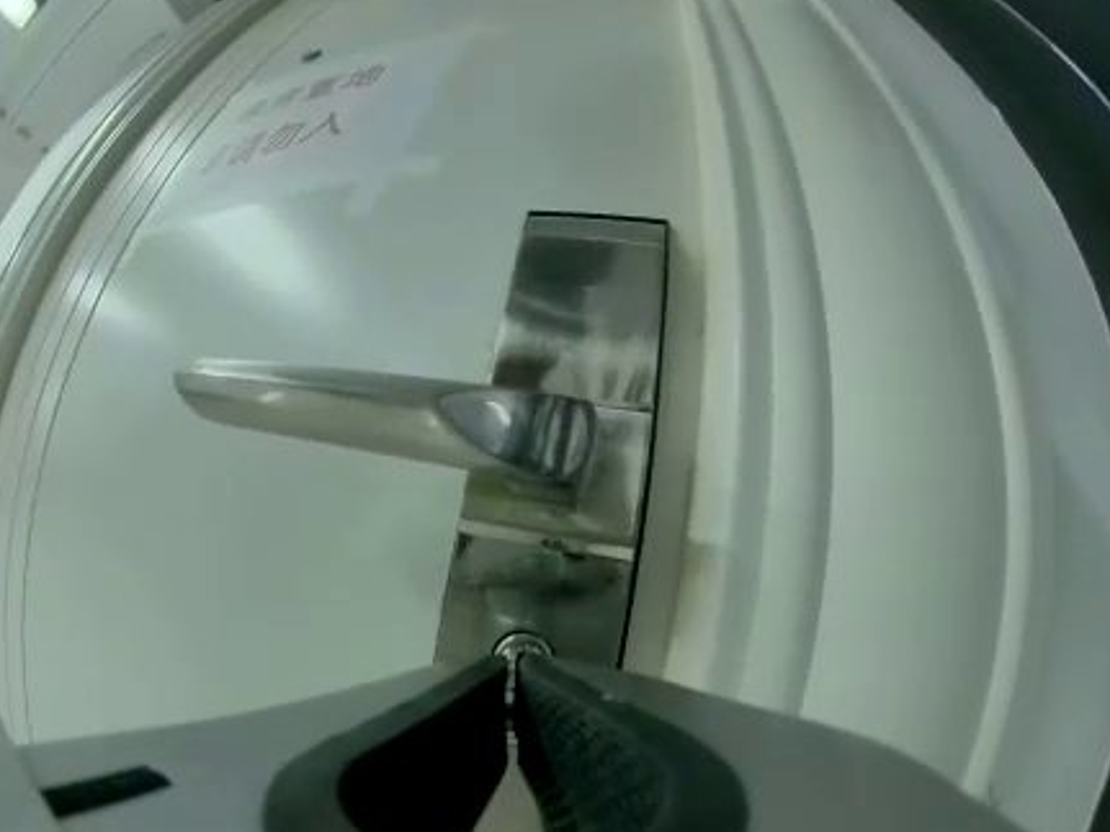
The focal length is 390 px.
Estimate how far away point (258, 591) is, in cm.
16.0
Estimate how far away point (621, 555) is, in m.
0.126
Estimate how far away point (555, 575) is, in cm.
13.0
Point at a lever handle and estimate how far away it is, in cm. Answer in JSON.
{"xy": [477, 428], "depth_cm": 8.8}
